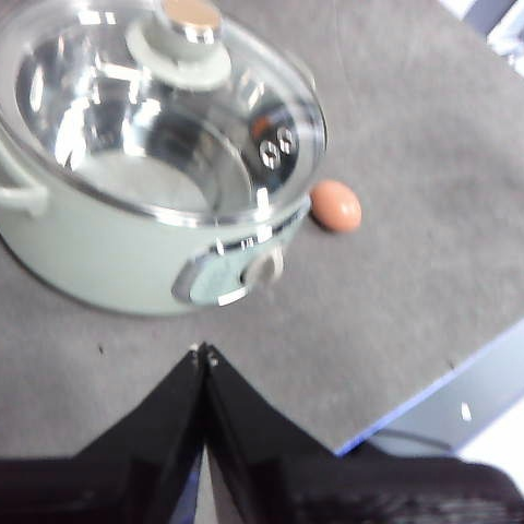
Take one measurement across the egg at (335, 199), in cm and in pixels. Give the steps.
True span ≈ 5.4 cm
Edges: (335, 181), (335, 231)
Apparent span = 231 - 181 = 50 px
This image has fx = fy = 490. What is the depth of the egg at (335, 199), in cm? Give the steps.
Depth = focal length · true span / apparent span = 490 · 5.4 / 50 = 52.9 cm
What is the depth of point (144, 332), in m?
0.389
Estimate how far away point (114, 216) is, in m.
0.282
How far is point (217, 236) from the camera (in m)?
0.302
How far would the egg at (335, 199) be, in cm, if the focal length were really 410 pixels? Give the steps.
Depth = focal length · true span / apparent span = 410 · 5.4 / 50 = 44.3 cm
